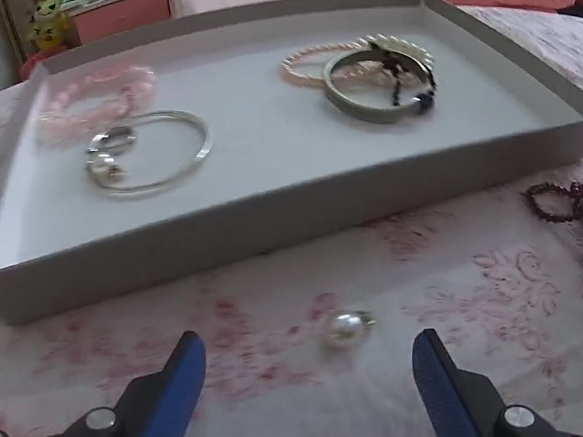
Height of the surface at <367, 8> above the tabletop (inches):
0.7
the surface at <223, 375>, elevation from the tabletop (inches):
0.0
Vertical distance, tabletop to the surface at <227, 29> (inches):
0.6
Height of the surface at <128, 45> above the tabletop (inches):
0.8
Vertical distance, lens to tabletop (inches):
5.1
